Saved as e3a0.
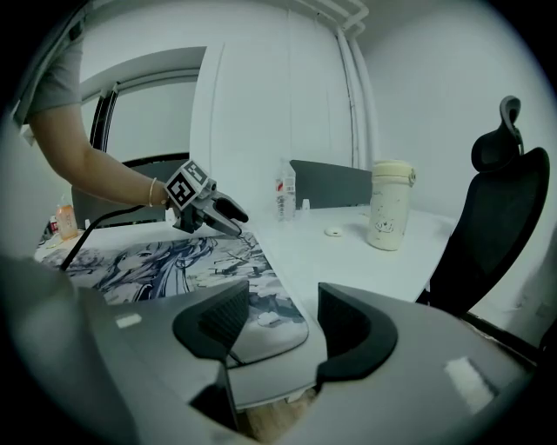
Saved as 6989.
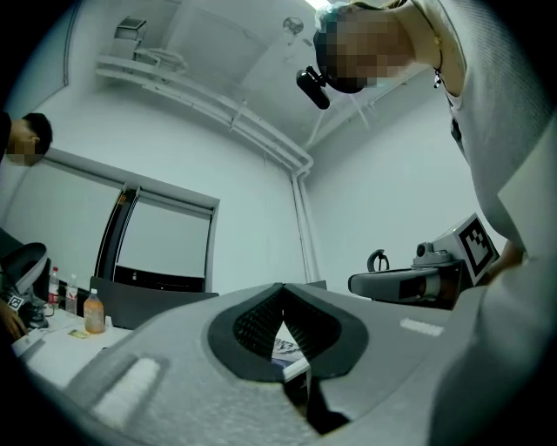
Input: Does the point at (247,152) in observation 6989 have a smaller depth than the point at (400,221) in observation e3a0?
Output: No.
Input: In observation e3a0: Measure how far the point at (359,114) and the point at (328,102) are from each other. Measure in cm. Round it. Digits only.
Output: 26
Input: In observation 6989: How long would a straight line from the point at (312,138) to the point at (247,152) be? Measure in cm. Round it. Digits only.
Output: 109
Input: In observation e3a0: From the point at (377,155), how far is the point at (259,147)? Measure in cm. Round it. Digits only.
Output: 87
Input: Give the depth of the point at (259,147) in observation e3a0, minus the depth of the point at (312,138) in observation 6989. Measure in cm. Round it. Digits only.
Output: -124
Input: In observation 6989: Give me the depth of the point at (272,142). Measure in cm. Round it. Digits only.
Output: 158
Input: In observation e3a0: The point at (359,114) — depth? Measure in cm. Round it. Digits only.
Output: 72
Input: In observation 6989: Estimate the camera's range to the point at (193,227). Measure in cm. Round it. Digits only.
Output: 99
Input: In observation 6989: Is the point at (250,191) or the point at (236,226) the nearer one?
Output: point at (236,226)
